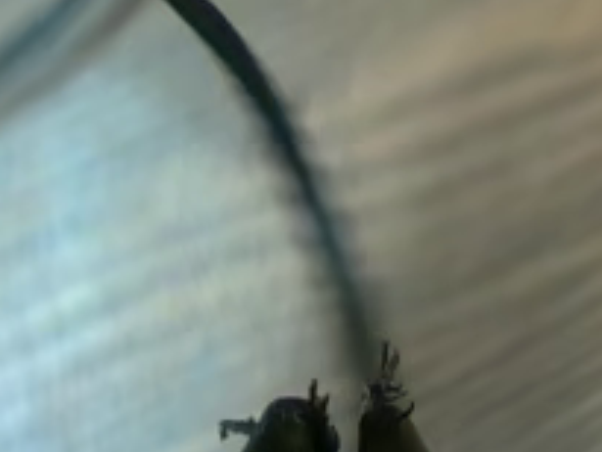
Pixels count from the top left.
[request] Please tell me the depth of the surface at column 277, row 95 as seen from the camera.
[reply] Approx. 23.9 cm.
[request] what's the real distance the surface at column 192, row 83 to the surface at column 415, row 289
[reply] Approx. 7.5 cm.
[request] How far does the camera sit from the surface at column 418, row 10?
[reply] Approx. 24.1 cm.
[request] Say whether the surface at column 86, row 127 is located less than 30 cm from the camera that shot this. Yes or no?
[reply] Yes.
